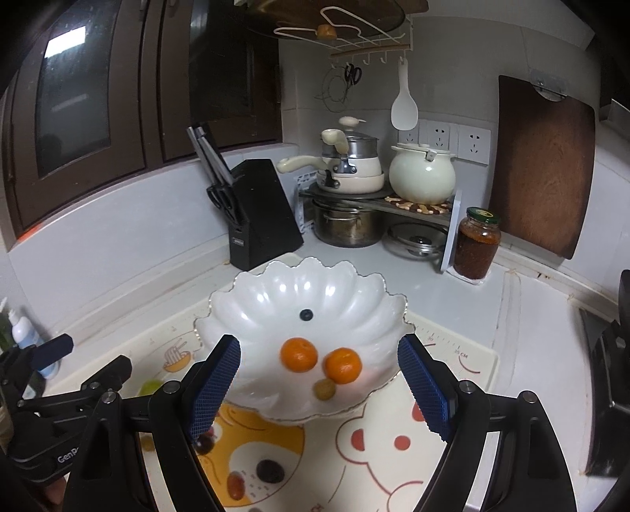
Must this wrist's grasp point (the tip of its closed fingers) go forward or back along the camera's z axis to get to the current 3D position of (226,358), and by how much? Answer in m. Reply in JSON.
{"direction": "back", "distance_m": 0.032}

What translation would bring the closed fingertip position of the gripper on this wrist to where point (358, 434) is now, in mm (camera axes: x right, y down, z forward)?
(44, 149, 99)

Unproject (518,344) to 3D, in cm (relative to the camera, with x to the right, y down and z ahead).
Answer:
(35.2, 12.8, 30.4)

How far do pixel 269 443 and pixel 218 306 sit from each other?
21.0cm

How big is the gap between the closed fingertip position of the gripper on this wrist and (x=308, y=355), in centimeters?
16.7

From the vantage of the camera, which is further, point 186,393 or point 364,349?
point 364,349

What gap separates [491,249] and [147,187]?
717 mm

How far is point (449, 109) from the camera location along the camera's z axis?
44.7 centimetres

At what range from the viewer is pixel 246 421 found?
243 mm

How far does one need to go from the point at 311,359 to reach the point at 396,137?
613mm

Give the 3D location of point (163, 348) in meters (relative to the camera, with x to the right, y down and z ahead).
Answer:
(-0.261, 0.130, 0.334)

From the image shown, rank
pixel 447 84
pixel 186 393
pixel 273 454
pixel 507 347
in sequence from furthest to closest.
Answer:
pixel 447 84 → pixel 507 347 → pixel 273 454 → pixel 186 393

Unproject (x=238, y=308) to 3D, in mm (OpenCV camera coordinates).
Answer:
(-127, 60, 369)

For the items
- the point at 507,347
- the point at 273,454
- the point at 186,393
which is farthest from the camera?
the point at 507,347

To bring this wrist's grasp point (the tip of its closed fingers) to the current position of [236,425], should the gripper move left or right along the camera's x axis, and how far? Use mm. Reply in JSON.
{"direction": "left", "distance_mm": 100}

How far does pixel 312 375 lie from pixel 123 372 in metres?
0.226

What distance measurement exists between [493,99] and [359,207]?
0.462 meters

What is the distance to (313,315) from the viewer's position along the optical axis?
1.252 feet

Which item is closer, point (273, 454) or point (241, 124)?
point (273, 454)

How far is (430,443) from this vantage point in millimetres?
204

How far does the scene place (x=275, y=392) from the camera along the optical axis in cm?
27.2

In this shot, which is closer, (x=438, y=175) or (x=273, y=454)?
(x=273, y=454)

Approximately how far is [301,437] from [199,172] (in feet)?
1.697

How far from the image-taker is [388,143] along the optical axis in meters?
0.607

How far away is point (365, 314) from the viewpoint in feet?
1.216

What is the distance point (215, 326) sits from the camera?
0.319 m

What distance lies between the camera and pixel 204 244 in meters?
0.525
